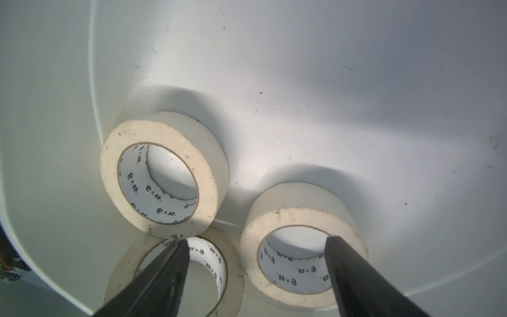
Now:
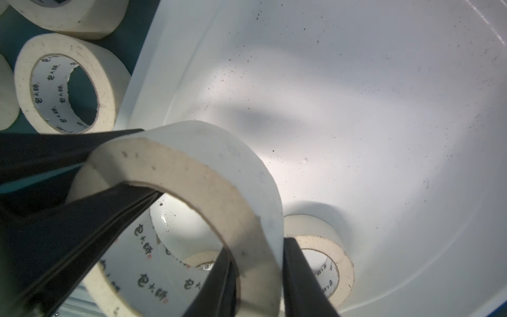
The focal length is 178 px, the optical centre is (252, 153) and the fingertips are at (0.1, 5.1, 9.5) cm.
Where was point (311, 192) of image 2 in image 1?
[313, 152]
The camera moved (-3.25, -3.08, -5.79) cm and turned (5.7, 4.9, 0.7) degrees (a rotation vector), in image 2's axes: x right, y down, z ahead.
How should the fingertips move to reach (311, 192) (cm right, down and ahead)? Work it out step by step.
Same point in image 1: (313, 152)
Lens distortion: small, but non-square pixels can throw off triangulation
Depth by eye: about 22.7 cm
Right of the camera: about 7.5 cm
Down from the camera: about 4.6 cm
From the fingertips = (right, down, depth) - fingertips = (7.5, 4.6, 22.7) - (0.1, 5.1, 9.5) = (7.4, -0.5, 13.2) cm
Would the fingertips close on that exact spot? no
